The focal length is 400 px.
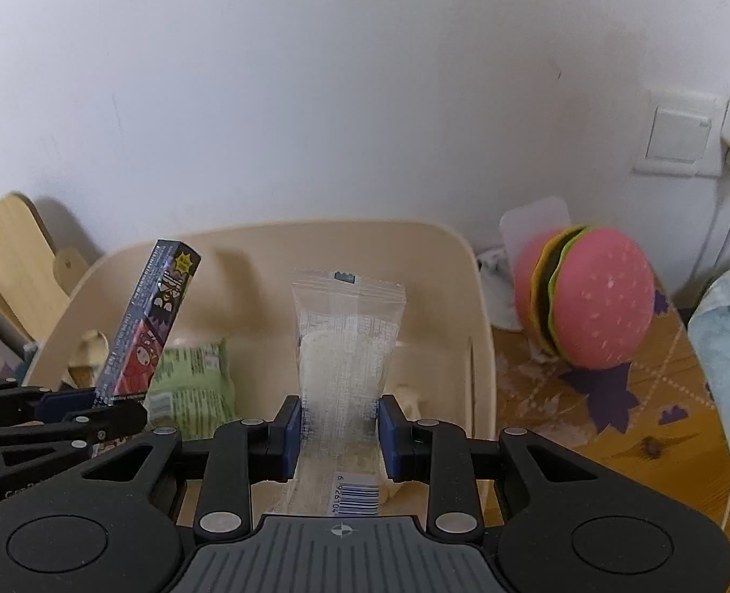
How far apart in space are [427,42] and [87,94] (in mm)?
258

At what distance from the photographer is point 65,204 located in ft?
1.001

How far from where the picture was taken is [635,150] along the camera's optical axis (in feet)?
0.880

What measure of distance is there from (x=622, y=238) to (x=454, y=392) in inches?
5.76

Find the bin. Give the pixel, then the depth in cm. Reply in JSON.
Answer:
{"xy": [478, 313], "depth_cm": 19.0}

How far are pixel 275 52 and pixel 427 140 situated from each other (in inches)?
4.98

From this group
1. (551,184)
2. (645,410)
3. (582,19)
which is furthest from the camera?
(551,184)

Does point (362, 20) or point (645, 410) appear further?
point (645, 410)

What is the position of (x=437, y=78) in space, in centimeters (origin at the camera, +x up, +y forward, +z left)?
(15.0, 24.4, -5.1)

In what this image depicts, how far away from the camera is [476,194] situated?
0.315m

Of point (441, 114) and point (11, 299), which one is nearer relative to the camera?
point (441, 114)

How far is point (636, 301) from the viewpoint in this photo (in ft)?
0.648

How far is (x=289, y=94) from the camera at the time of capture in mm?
253

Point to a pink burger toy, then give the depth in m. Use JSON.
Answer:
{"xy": [590, 297], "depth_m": 0.199}

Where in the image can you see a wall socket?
(678, 139)

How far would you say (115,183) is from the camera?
0.972 feet

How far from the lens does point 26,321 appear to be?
34.6 centimetres

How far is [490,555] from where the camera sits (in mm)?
49

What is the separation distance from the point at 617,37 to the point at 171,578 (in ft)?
1.142

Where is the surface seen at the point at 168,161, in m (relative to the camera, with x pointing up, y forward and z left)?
(0.113, 0.286, 0.159)
